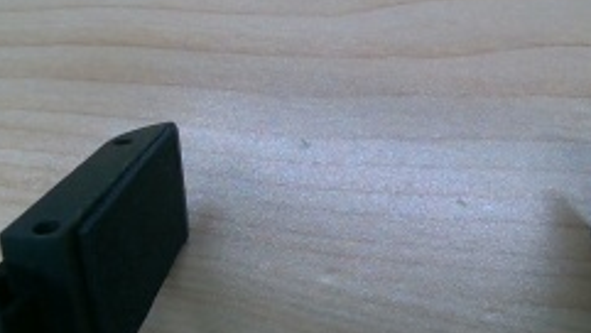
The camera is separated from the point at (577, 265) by 94 mm.
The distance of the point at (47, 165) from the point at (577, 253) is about 104 mm.
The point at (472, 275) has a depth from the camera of 95 mm.
